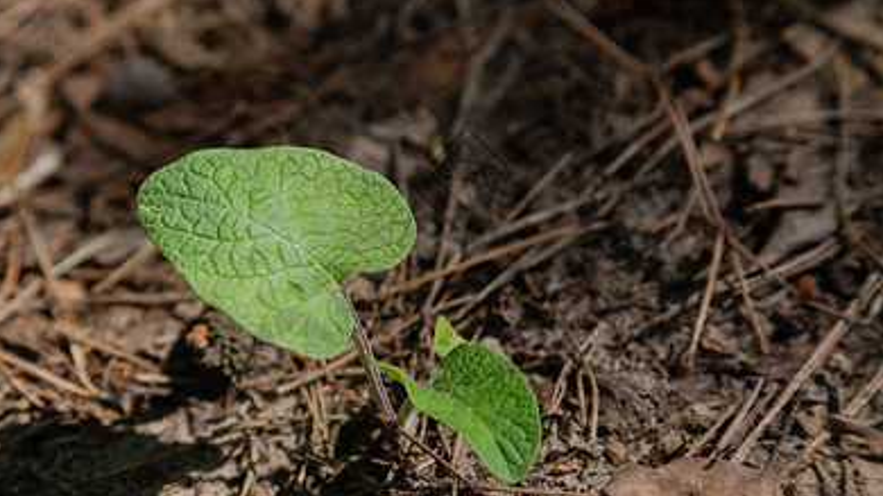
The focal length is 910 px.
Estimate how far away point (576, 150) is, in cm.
24.8
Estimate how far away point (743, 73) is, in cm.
26.3
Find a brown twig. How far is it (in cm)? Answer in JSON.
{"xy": [816, 358], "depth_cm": 19.7}
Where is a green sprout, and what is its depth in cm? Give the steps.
Position in the image: (306, 270)
Edges: (175, 161), (537, 442)
Span in the image = √((537 - 175)² + (442 - 161)²) = 458 px
Actual span ≈ 8.9 cm
Distance from the camera = focal length × actual span / span in the image = 910 × 8.9 / 458 = 17.7 cm
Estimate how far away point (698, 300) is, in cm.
21.1
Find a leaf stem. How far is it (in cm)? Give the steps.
Position in the image: (367, 363)
Edges: (345, 286), (390, 420)
Span in the image = √((390 - 345)² + (420 - 286)²) = 141 px
Actual span ≈ 2.9 cm
Distance from the camera = focal length × actual span / span in the image = 910 × 2.9 / 141 = 18.7 cm
